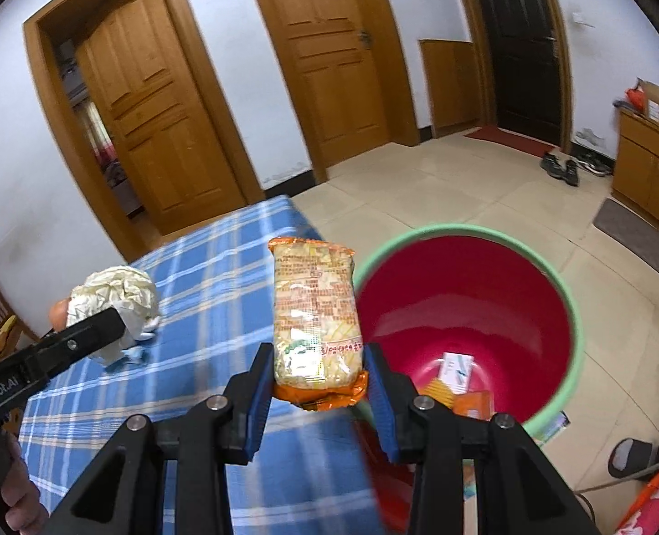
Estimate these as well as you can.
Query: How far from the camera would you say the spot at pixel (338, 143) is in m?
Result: 1.98 m
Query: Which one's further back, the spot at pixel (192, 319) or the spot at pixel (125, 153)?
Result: the spot at pixel (125, 153)
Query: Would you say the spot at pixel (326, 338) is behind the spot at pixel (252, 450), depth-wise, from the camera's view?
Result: yes
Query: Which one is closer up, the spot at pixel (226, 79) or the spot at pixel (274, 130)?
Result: the spot at pixel (226, 79)
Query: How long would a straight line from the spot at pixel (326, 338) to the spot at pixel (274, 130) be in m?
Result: 1.66 m
